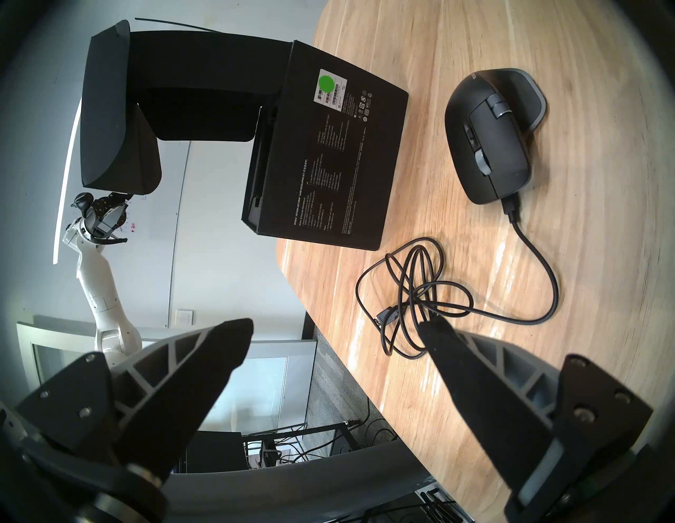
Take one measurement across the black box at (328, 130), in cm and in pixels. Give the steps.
Physical size ≈ 20.7 cm
Edge pixels: (307, 241), (343, 60)
Size in the image = √((343 - 307)² + (241 - 60)²) = 185 px
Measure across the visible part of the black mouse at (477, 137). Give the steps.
Physical size ≈ 6.3 cm
Edge pixels: (447, 141), (530, 131)
Size in the image = √((530 - 447)² + (141 - 131)²) = 84 px
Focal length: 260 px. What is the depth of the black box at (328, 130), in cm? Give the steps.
Distance = focal length × physical size / size in the image = 260 × 20.7 / 185 = 29.1 cm
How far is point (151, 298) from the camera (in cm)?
179.4
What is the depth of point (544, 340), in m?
0.148
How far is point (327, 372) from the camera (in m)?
2.068
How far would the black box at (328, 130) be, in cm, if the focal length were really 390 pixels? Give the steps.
Distance = focal length × physical size / size in the image = 390 × 20.7 / 185 = 43.6 cm
